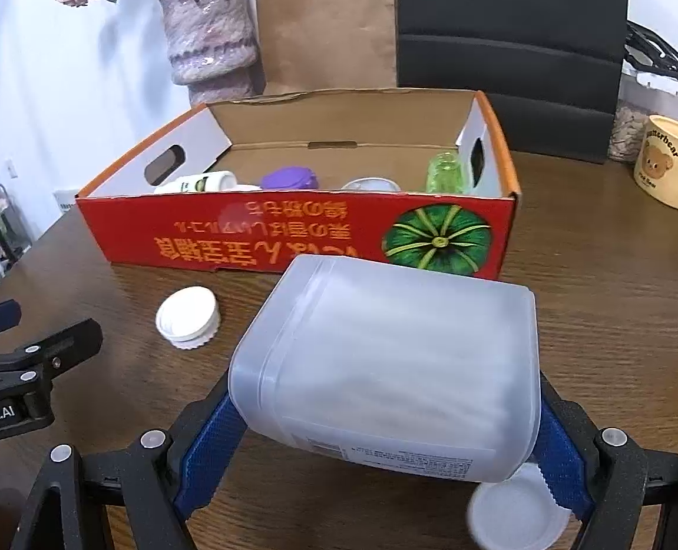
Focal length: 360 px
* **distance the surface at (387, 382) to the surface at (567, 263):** 20 centimeters.
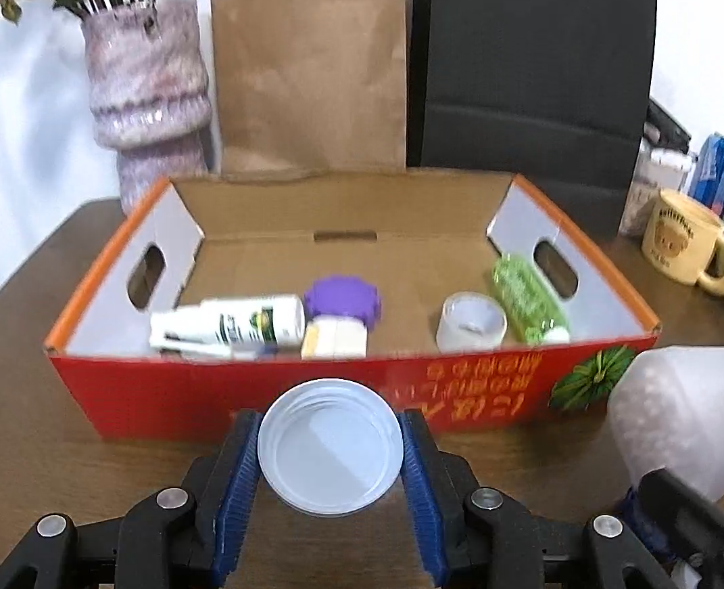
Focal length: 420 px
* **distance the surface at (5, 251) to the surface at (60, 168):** 23 centimeters.
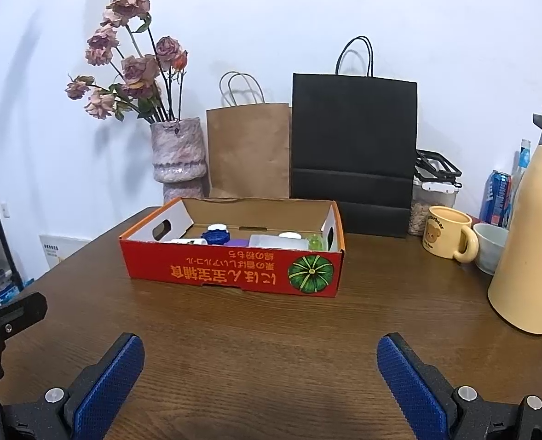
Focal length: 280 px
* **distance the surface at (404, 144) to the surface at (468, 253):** 24 centimeters.
